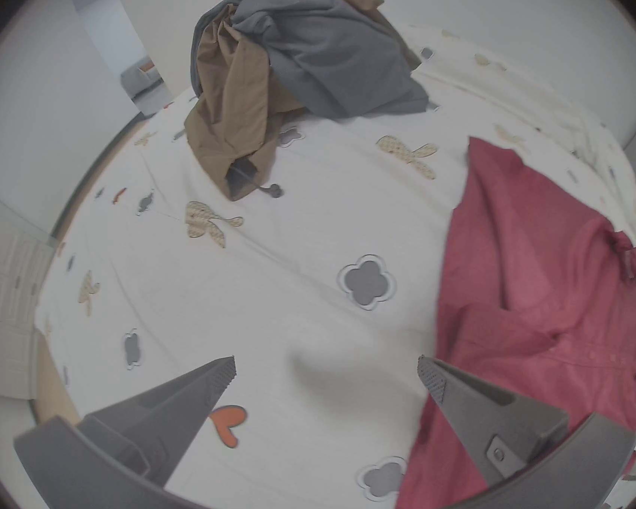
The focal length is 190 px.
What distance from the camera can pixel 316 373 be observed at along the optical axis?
0.13 metres

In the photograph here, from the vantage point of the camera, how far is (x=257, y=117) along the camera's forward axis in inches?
8.11

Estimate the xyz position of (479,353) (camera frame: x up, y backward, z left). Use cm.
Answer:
(-7.3, -10.9, -12.2)

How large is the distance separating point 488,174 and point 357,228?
0.563 ft

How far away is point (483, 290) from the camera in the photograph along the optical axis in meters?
0.13

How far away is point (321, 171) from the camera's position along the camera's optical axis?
21.2cm

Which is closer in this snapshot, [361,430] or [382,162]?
[361,430]

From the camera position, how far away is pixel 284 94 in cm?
20.4

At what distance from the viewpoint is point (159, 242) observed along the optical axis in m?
0.20

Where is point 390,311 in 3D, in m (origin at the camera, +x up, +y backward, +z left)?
(-0.045, -0.146, -0.058)

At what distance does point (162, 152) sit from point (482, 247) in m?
0.52

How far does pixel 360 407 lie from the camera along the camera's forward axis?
0.12 m

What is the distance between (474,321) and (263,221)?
21.2cm

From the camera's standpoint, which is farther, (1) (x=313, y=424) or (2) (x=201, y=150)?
(2) (x=201, y=150)

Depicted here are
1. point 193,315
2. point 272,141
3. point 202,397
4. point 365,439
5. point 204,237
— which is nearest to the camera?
point 202,397

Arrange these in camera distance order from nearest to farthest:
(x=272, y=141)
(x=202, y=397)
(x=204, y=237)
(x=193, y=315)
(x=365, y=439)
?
(x=202, y=397), (x=365, y=439), (x=193, y=315), (x=204, y=237), (x=272, y=141)

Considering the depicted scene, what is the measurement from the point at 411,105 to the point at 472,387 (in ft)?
1.17

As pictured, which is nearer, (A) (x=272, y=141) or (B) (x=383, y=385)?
(B) (x=383, y=385)

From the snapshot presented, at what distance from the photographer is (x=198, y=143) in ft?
0.65

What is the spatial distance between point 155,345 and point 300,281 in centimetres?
17.2

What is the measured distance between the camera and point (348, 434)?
112 millimetres

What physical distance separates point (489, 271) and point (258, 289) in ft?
0.67

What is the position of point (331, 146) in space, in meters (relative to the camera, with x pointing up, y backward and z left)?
(0.135, -0.228, -0.016)
